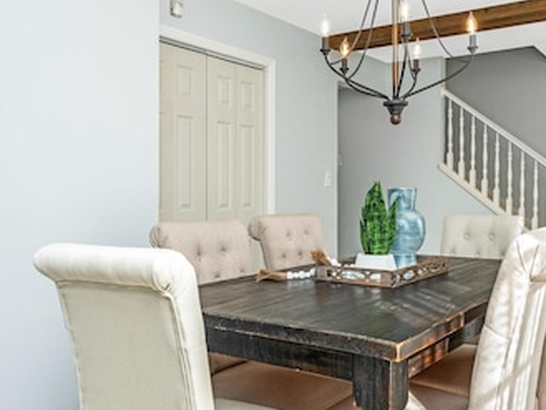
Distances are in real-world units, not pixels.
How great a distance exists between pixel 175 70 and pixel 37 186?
1.39m

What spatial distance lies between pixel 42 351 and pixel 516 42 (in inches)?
172

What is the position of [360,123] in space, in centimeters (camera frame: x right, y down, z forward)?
(91, -84, 618)

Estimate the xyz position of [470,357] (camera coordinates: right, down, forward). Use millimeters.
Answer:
(689, 531, 2083)

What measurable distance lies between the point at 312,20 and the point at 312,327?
350 centimetres

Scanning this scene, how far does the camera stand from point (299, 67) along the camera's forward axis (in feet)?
15.3

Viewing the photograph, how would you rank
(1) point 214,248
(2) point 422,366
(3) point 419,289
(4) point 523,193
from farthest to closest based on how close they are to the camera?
(4) point 523,193, (1) point 214,248, (3) point 419,289, (2) point 422,366

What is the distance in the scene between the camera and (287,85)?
4549mm

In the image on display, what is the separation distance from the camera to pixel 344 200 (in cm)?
640

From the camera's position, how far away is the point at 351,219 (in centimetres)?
636

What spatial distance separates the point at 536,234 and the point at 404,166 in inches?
176

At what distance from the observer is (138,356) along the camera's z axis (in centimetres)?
125

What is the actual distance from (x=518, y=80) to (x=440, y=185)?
1.70 m

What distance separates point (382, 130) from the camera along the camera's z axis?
6.05 metres

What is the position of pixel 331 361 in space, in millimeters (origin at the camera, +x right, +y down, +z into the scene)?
(139, 368, 1428)

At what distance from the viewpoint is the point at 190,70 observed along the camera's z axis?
3.82 m

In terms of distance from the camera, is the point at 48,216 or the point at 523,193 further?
the point at 523,193

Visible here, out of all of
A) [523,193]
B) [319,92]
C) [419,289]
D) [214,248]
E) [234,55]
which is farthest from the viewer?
[523,193]

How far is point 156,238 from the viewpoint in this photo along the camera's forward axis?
7.45 feet

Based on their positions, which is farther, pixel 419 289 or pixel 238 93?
pixel 238 93

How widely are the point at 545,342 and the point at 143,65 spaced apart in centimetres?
225

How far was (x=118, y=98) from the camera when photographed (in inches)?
117

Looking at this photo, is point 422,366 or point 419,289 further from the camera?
point 419,289
